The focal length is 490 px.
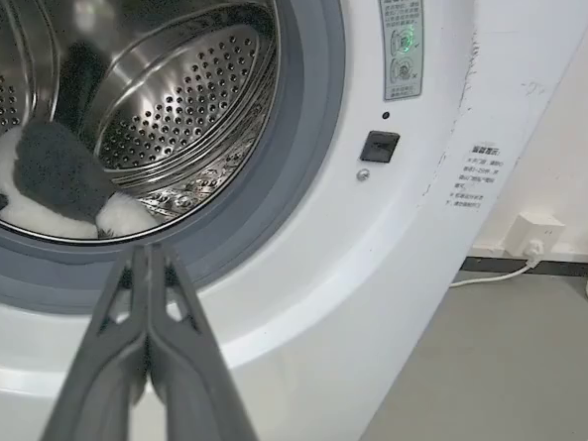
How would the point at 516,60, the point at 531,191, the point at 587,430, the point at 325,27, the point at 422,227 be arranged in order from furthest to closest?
the point at 531,191
the point at 587,430
the point at 422,227
the point at 516,60
the point at 325,27

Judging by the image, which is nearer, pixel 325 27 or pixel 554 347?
pixel 325 27

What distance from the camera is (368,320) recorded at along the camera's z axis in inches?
16.97

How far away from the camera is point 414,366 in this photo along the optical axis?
0.92 metres

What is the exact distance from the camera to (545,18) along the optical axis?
332 mm

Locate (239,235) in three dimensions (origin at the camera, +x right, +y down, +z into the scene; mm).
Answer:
(-42, 12, 371)

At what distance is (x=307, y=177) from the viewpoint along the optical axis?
363mm

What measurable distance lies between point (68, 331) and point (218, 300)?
128mm

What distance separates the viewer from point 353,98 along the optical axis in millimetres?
343

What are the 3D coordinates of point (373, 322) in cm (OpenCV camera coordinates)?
(6.2, 8.6, 43.4)

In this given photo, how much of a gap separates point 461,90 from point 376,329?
20.1 cm

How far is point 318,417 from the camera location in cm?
48.8

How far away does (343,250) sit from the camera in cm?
40.7

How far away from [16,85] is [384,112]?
1.624 feet

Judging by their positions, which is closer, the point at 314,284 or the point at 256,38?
the point at 314,284

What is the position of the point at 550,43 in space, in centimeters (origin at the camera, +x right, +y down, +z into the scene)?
(15.1, -10.8, 34.3)

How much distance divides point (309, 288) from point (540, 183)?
0.91 metres

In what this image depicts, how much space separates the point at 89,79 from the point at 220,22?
0.19m

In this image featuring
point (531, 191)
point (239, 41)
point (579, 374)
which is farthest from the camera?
point (531, 191)

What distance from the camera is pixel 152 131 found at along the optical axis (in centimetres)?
69.5

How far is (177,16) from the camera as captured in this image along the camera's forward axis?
628 mm

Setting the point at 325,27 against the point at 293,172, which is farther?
the point at 293,172

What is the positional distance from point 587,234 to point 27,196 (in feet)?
4.18
